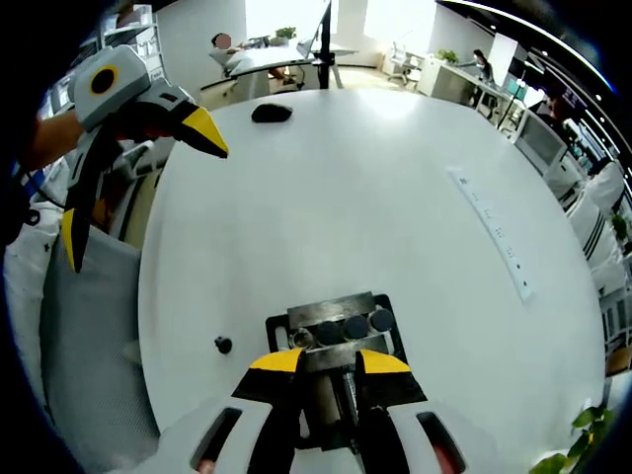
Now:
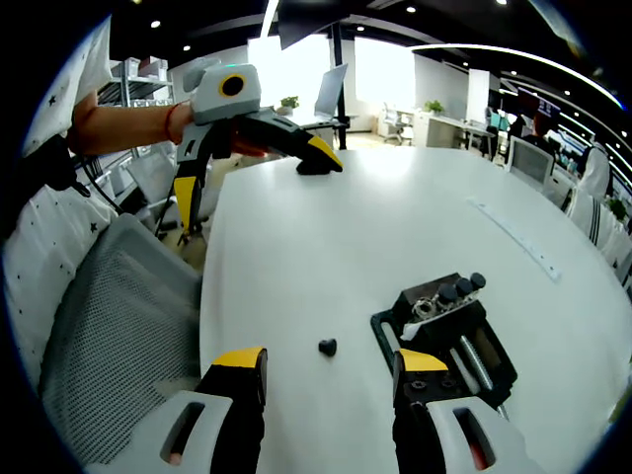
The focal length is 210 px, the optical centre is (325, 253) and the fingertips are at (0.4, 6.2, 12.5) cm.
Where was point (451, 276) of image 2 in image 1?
[360, 298]
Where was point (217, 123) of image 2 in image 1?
[105, 122]
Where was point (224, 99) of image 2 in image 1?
[99, 98]
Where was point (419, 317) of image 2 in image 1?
[296, 345]
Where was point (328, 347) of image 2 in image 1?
[222, 346]
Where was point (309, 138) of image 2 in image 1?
[186, 116]
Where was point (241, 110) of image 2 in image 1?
[125, 97]
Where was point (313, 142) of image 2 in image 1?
[190, 122]
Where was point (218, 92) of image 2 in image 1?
[92, 93]
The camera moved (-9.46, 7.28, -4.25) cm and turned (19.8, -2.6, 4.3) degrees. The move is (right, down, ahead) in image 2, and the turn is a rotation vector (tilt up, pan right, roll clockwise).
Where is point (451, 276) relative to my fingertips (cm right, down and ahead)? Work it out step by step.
Same point in image 1: (360, 298)
Lens distortion: significant, but it mostly cancels in the depth
With the camera's turn undone = (360, 298) rotated by (-19.8, 2.6, -4.3) degrees = (383, 381)
Parallax in y = 381 - 276 = 105 px
Pixels from centre = 381 - 253 = 128 px
Depth = (focal length × move down - pixels from centre × move ahead) / parallax = (210 × 7.28 - 128 × (-4.25)) / 105 = (1528.8 - (-544)) / 105 = 2072.8 / 105 = 19.7 cm
Right of the camera ≈ 13.7 cm
Down from the camera ≈ 2.6 cm
Offset = (right, down, depth) - fingertips = (13.7, 2.6, 19.7) - (0.4, 6.2, 12.5) = (13.3, -3.6, 7.2) cm
Would closing now pinch that exact spot? no
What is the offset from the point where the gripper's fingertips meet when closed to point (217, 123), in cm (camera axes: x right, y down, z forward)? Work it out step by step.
Same point in image 1: (105, 122)
Lens distortion: too large to triangulate
Depth by eye ≈ 16.6 cm
Right of the camera ≈ -11.1 cm
Down from the camera ≈ -13.4 cm
Offset = (right, down, depth) - fingertips = (-11.1, -13.4, 16.6) - (0.4, 6.2, 12.5) = (-11.5, -19.6, 4.1) cm
Would closing now pinch that exact spot? no
